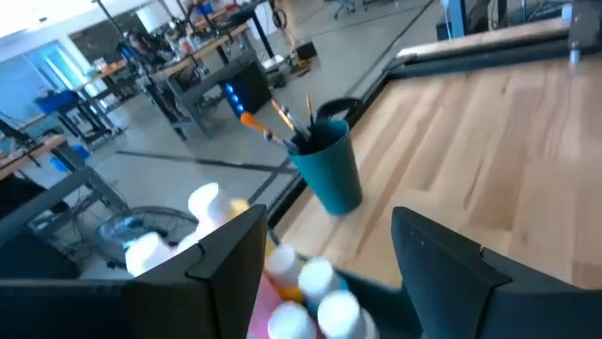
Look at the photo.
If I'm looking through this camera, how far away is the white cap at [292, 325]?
About 7.5 in
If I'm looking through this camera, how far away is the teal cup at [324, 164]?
About 13.6 in
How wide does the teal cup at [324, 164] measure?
About 2.6 in
